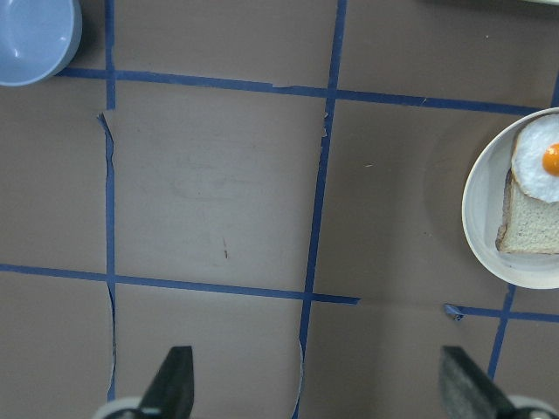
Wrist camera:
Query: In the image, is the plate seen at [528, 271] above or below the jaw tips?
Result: Above.
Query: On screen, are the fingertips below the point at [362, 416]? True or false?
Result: False.
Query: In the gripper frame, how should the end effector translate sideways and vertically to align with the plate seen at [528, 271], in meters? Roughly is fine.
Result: 0.27 m to the right and 0.05 m down.
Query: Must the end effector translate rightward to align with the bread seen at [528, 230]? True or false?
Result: True.
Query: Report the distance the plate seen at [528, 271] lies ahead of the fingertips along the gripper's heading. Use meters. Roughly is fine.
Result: About 0.30 m.
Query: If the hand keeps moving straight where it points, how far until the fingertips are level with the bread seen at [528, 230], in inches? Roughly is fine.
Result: About 11 in.
